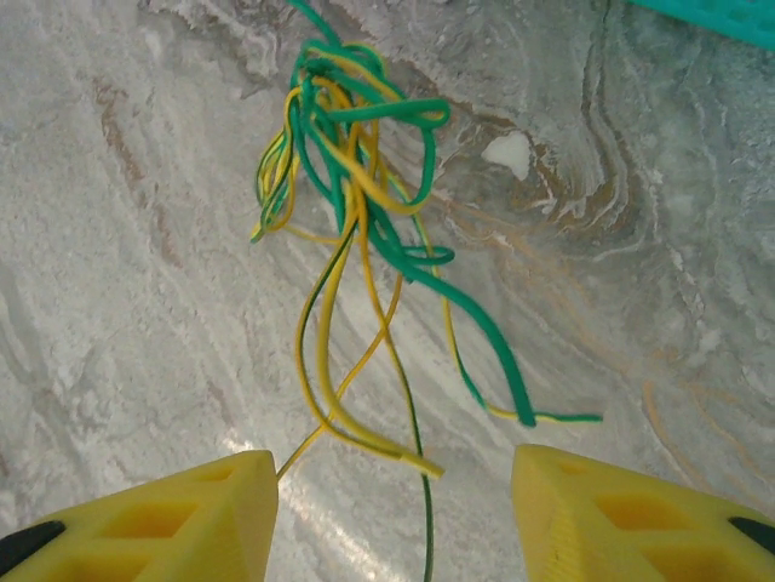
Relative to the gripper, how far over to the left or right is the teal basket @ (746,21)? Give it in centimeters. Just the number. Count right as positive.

12.5

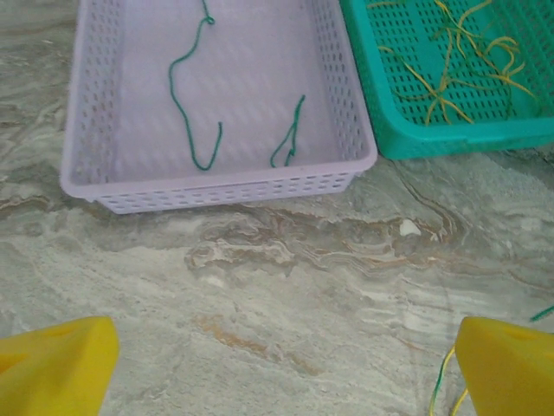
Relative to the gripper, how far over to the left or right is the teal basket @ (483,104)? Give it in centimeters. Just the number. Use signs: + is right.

23.7

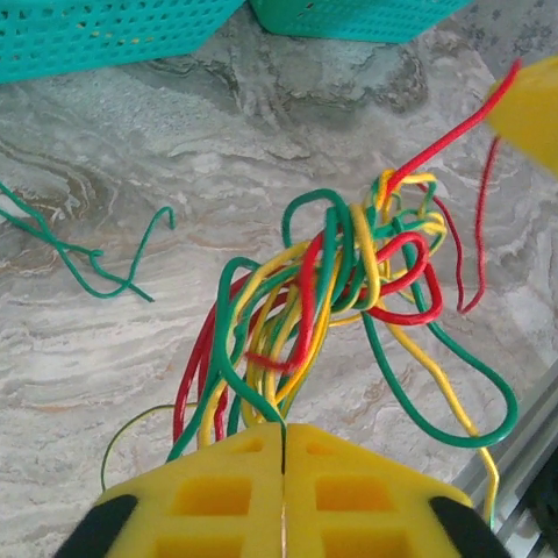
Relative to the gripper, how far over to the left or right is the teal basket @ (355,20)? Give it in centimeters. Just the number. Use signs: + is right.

6.5

